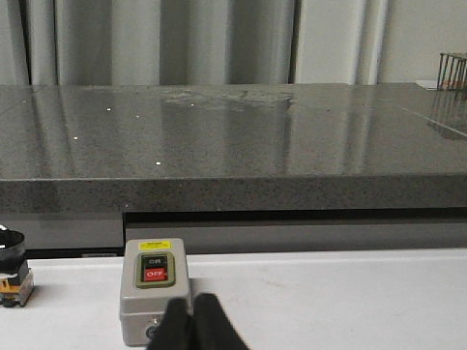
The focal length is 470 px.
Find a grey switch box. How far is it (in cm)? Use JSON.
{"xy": [156, 278], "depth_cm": 39.9}
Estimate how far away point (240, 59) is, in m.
1.108
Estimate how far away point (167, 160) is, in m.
0.560
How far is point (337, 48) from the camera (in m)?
1.099
